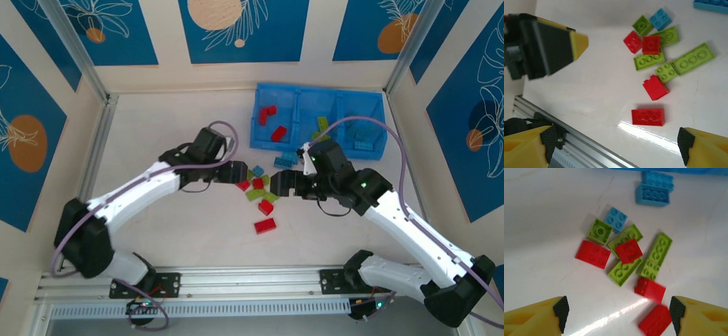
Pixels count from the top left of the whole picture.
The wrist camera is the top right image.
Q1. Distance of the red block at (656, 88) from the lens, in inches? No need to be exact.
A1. 10

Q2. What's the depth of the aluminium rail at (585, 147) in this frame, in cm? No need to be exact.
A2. 40

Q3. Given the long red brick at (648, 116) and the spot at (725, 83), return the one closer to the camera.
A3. spot at (725, 83)

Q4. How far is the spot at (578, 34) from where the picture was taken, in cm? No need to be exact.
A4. 16

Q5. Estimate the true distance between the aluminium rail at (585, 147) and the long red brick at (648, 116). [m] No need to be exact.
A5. 0.23

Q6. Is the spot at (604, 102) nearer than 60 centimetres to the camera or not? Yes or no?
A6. yes

